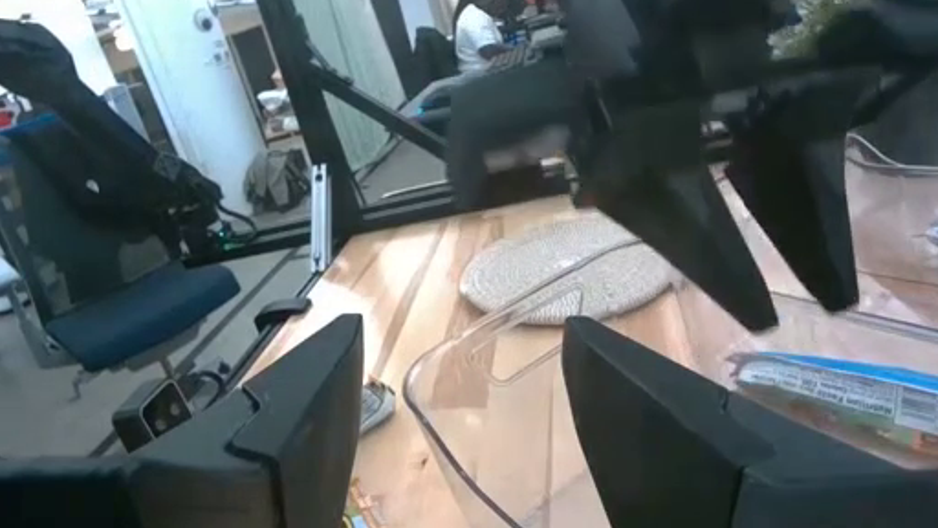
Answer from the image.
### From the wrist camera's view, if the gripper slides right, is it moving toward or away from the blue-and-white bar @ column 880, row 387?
toward

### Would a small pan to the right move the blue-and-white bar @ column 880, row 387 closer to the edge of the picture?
no

